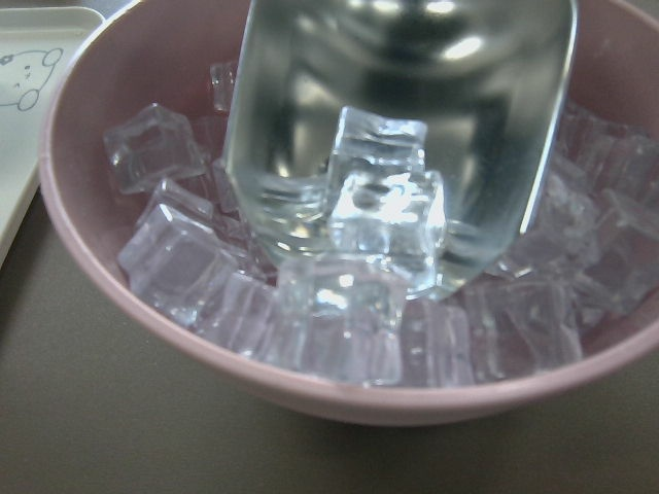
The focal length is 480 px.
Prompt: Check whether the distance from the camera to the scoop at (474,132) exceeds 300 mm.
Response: No.

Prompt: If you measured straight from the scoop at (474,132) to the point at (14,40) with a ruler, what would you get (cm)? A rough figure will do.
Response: 30 cm.

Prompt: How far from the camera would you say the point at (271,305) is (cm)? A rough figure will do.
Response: 14 cm.

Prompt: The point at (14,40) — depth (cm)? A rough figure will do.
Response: 31 cm.

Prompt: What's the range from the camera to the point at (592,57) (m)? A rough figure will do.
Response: 0.18 m.

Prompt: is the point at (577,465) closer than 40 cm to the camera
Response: Yes.

